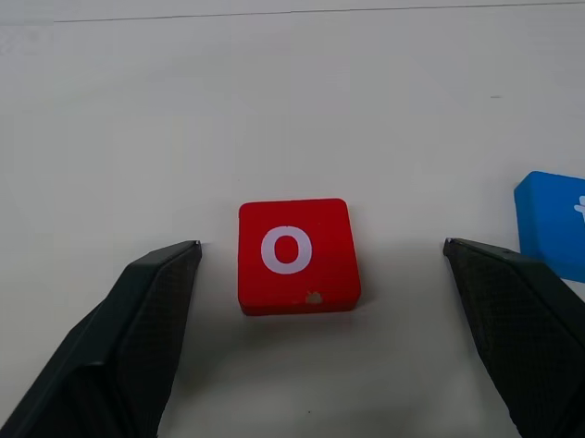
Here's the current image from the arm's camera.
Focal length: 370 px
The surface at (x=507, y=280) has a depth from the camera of 74 millimeters.
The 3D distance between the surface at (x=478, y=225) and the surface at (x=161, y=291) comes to 100 millimeters.
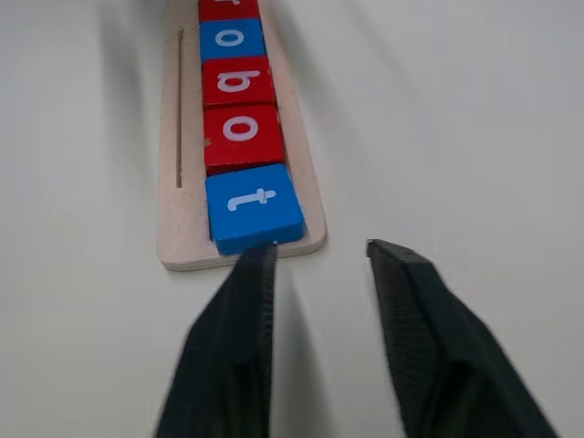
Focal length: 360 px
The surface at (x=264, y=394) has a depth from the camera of 71 millimeters.
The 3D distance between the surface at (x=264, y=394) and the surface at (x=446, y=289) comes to 42 millimeters.
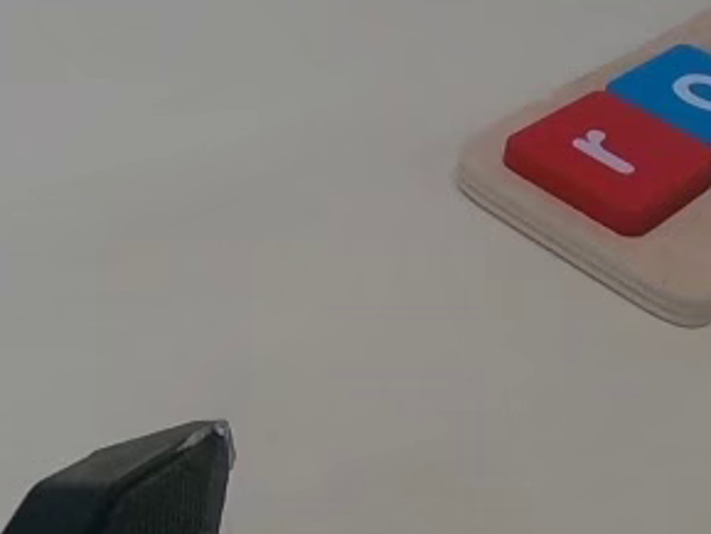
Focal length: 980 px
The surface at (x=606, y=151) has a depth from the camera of 193 millimeters.
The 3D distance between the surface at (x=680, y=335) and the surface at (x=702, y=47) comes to 96 millimeters.
